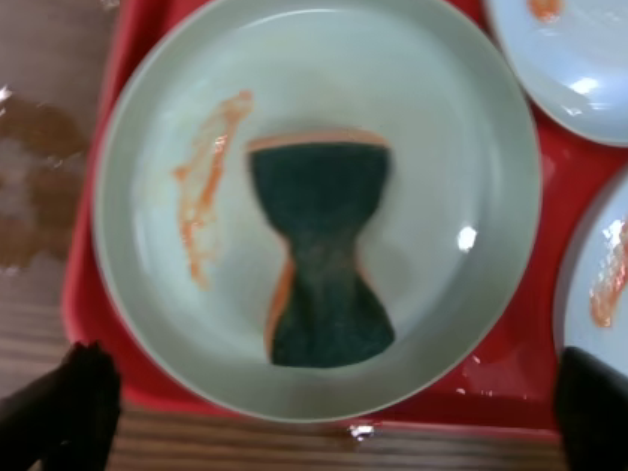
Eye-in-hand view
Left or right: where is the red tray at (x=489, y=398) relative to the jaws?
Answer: It's right for the red tray at (x=489, y=398).
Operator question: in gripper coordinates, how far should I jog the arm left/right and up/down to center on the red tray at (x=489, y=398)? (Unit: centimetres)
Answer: Move 8.3 centimetres to the right and 13.5 centimetres down.
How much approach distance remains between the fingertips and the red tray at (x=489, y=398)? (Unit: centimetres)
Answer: Close to 11.6 centimetres.
